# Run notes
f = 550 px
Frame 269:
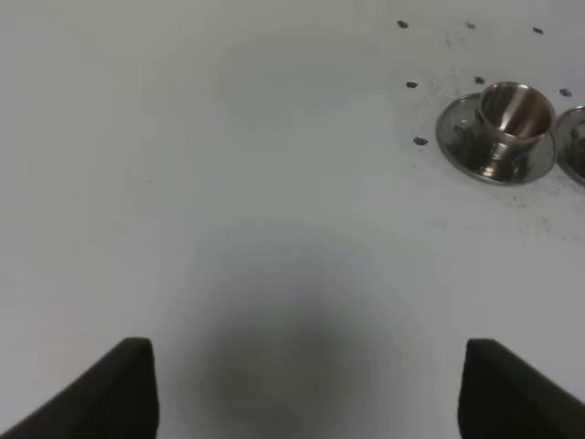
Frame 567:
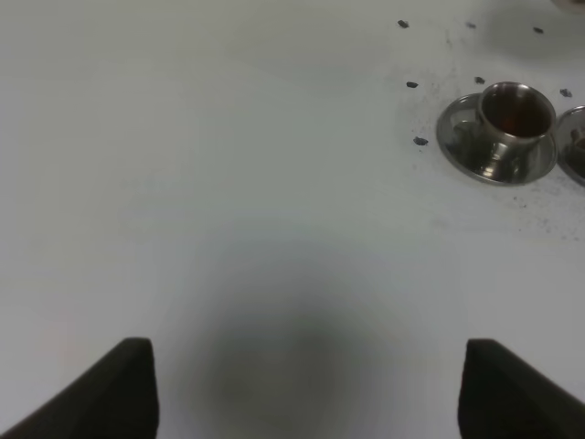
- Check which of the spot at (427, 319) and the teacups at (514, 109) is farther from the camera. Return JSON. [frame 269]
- {"result": "teacups at (514, 109)"}
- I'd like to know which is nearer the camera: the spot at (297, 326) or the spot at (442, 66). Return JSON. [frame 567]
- {"result": "spot at (297, 326)"}
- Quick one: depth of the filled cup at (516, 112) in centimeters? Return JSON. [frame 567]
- {"result_cm": 42.4}
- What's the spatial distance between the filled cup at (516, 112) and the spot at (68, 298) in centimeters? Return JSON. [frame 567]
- {"result_cm": 34.4}
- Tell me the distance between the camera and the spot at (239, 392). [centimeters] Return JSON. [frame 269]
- {"result_cm": 32.4}
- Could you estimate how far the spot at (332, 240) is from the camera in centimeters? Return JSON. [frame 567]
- {"result_cm": 38.1}
